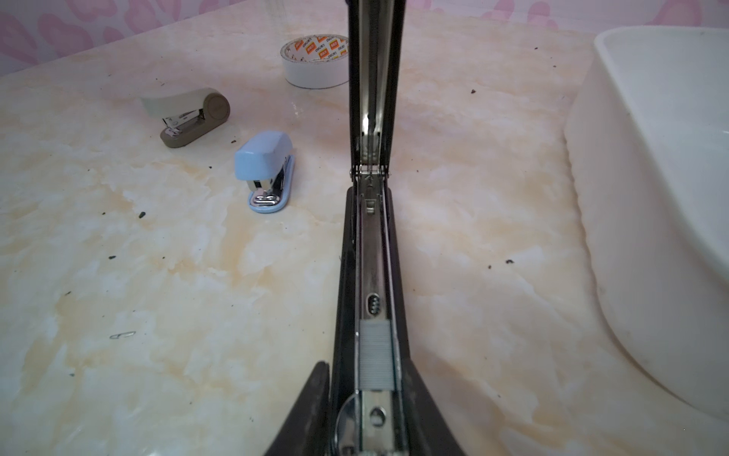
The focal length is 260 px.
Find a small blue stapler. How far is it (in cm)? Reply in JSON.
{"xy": [264, 159], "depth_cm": 15.9}
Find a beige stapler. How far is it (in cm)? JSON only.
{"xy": [193, 111], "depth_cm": 23.7}
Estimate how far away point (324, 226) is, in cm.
17.2
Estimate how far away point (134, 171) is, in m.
0.217
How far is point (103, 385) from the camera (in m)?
0.120
